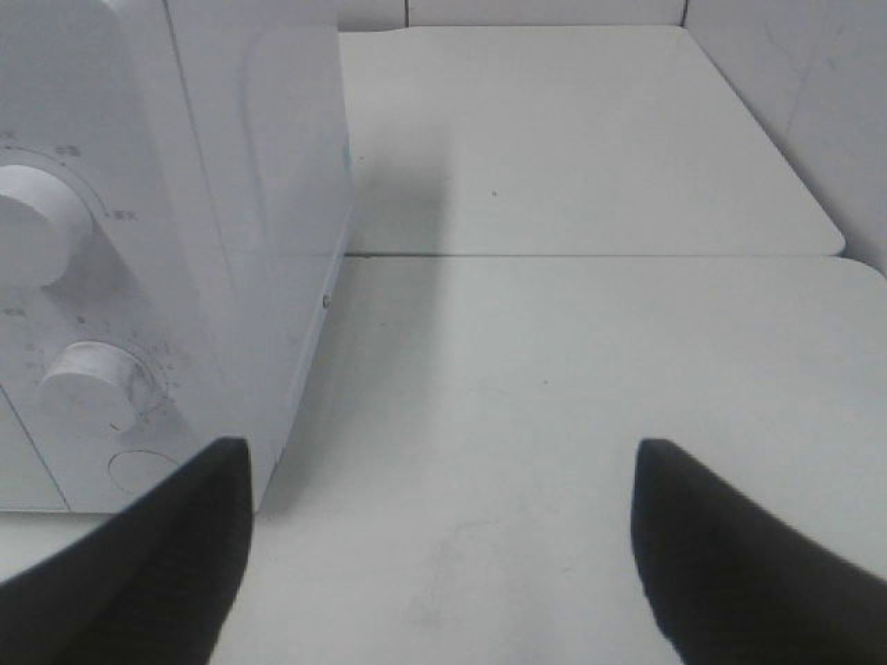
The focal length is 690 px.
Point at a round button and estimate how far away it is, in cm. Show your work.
Location: (45, 218)
Opposite edges: (46, 172), (46, 284)
Apparent size = 284 − 172 = 112 px
Physical size ≈ 3.7 cm
Depth = focal length × physical size / apparent size = 690 × 3.7 / 112 = 22.8 cm
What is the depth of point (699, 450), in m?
0.385
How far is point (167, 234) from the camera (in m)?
0.239
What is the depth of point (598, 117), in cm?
75.4
